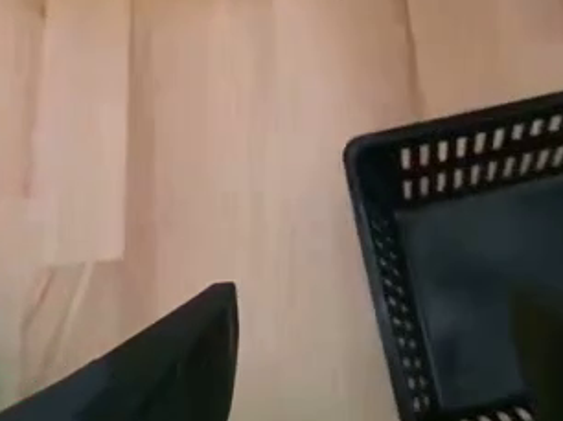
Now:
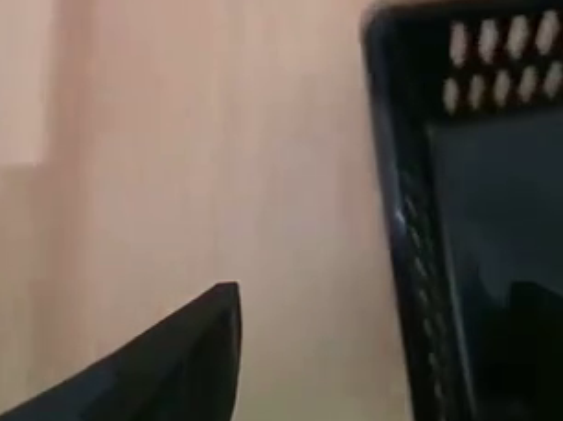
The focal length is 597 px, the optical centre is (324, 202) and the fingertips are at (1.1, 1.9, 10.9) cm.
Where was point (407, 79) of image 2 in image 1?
[377, 183]
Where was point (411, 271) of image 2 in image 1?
[390, 320]
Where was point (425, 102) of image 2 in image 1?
[392, 196]
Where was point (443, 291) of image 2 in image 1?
[417, 337]
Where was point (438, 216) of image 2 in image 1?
[408, 274]
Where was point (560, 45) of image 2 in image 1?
[470, 154]
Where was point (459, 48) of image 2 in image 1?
[407, 161]
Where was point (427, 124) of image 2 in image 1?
[394, 210]
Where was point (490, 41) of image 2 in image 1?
[426, 155]
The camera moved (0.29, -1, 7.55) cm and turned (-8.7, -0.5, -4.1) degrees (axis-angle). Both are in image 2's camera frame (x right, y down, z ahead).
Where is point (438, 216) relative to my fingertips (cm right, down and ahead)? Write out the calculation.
In image 1: (408, 274)
Lens distortion: small
Corrected for the turn = (408, 274) rotated by (8.7, 0.5, 4.1) degrees = (411, 189)
Disparity in x = 411 - 438 = -27 px
Pixels from centre = 411 - 324 = 87 px
Depth = (focal length * move right - pixels from centre * move ahead) / disparity = (597 * 0.29 - 87 * 7.55) / (-27) = (173.13 - 656.85) / (-27) = -483.72 / (-27) = 17.9 cm
Right of the camera = (x - centre x) * depth / focal length = (438 - 324) * 17.9 / 597 = 3.4 cm
Down from the camera = (y - centre y) * depth / focal length = (216 - 202) * 17.9 / 597 = 0.4 cm
Offset = (right, down, depth) - fingertips = (3.4, 0.4, 17.9) - (1.1, 1.9, 10.9) = (2.3, -1.5, 7.0) cm
Between the fingers? no
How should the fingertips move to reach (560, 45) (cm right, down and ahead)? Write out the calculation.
In image 1: (470, 154)
Lens distortion: small
Corrected for the turn = (470, 154) rotated by (8.7, 0.5, 4.1) degrees = (485, 72)
Disparity in x = 485 - 560 = -75 px
Pixels from centre = 485 - 324 = 161 px
Depth = (focal length * move right - pixels from centre * move ahead) / disparity = (597 * 0.29 - 161 * 7.55) / (-75) = (173.13 - 1215.55) / (-75) = -1042.42 / (-75) = 13.9 cm
Right of the camera = (x - centre x) * depth / focal length = (560 - 324) * 13.9 / 597 = 5.5 cm
Down from the camera = (y - centre y) * depth / focal length = (45 - 202) * 13.9 / 597 = -3.7 cm
Offset = (right, down, depth) - fingertips = (5.5, -3.7, 13.9) - (1.1, 1.9, 10.9) = (4.4, -5.6, 3.0) cm
Between the fingers? no
